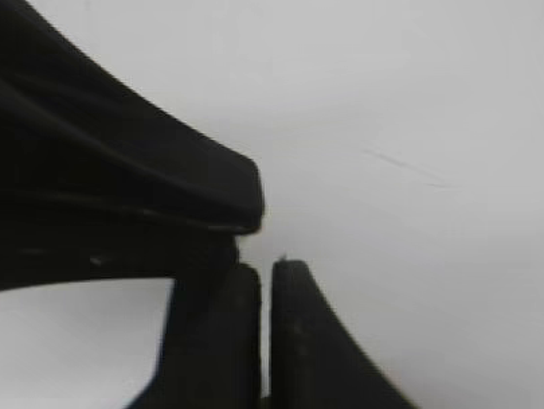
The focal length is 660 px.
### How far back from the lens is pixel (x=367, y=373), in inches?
Maybe 3.3 in.

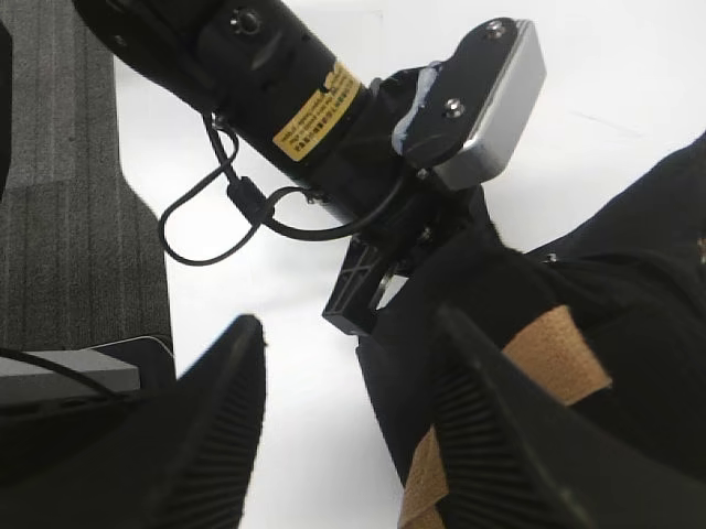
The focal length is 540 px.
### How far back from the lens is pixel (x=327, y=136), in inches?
Maybe 8.8 in.

